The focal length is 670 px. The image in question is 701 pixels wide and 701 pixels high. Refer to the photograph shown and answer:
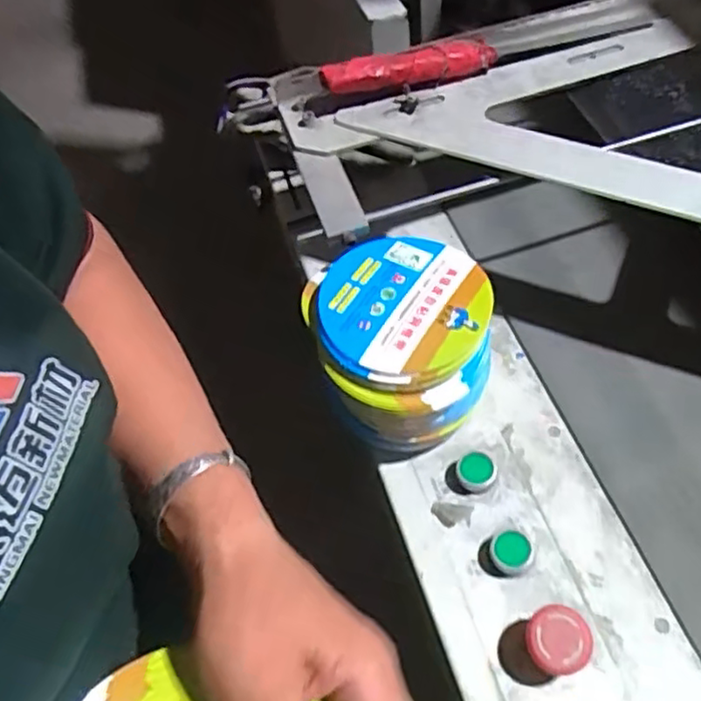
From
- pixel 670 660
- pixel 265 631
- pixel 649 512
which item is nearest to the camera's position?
pixel 265 631

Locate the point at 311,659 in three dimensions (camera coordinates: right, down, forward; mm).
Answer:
(-14, 115, 253)

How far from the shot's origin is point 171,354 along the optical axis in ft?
1.158

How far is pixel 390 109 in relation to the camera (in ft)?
1.626

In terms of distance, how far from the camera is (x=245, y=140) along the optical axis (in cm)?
273.0

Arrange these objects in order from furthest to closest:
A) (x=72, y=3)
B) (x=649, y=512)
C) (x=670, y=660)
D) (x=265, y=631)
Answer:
(x=72, y=3)
(x=649, y=512)
(x=670, y=660)
(x=265, y=631)

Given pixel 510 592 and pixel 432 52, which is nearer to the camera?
pixel 510 592

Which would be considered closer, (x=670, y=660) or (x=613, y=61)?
(x=670, y=660)

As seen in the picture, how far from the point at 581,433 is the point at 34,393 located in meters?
0.371

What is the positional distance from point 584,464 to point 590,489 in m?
0.018

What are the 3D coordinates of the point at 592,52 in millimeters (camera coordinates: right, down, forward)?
(186, -228, 498)

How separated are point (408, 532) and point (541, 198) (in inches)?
12.25

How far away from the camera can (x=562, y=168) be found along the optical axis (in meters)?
0.453

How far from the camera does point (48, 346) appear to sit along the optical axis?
0.759 feet

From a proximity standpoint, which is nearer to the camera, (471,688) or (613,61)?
(471,688)

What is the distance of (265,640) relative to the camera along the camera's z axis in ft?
0.834

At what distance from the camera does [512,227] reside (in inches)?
22.72

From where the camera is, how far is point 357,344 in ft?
1.374

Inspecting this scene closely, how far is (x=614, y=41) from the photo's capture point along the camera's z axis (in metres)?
0.505

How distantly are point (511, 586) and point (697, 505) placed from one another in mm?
142

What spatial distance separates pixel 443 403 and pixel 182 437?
0.539 ft

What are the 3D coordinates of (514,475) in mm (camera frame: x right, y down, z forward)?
(116, 87, 465)

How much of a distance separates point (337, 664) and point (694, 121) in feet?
1.465
